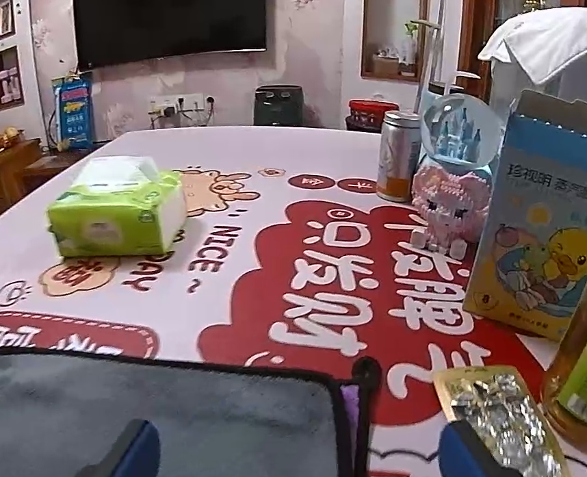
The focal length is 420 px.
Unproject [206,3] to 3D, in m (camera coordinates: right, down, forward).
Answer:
(-0.428, -1.203, 1.849)

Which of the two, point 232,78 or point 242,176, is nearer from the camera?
point 242,176

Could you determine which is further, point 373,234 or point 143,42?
point 143,42

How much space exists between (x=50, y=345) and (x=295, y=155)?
51.1 cm

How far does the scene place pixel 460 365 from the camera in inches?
11.35

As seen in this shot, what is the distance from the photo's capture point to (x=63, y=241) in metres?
0.413

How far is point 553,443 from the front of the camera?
0.686 feet

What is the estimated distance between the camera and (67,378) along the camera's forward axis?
260 mm

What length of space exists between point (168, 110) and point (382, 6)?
1240mm

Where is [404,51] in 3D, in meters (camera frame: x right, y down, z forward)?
(0.523, -0.923, 1.841)

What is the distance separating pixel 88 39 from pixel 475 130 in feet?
7.515

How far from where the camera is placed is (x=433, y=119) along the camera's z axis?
1.594ft

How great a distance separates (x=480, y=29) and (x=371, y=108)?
22.73 inches

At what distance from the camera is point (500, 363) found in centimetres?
28.8

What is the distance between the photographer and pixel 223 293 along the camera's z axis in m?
0.366

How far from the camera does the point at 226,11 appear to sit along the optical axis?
186.0 cm

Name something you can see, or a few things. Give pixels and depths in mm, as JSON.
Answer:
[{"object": "printed pink counter", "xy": [37, 277], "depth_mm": 395}]
